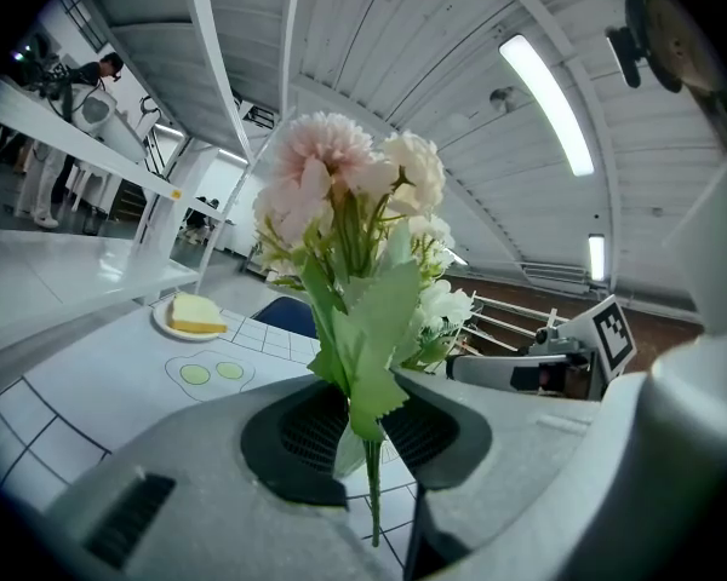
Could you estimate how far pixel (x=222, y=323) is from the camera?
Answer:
Roughly 317 mm
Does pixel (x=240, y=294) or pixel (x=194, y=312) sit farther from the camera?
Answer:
Pixel (x=240, y=294)
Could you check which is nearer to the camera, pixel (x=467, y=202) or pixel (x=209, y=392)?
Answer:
Pixel (x=209, y=392)
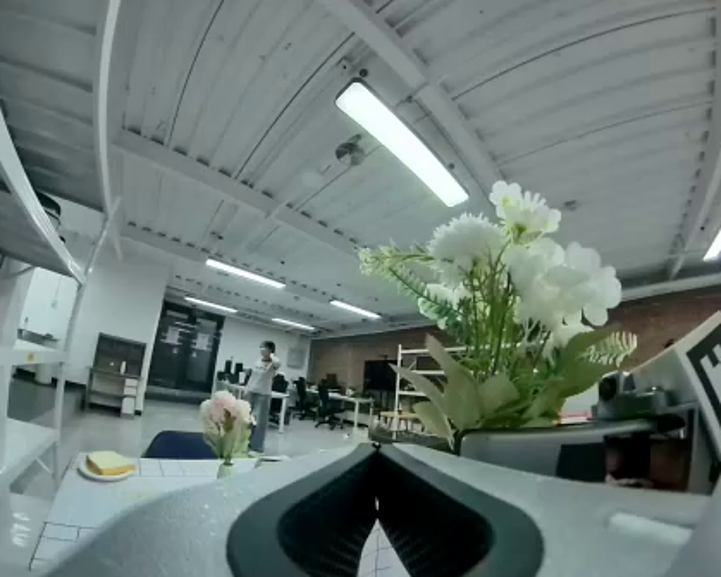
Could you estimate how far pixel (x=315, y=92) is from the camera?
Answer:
Roughly 1630 mm
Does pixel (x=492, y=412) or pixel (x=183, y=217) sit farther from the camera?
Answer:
Pixel (x=183, y=217)
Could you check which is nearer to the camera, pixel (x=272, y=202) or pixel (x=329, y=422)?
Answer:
Pixel (x=272, y=202)
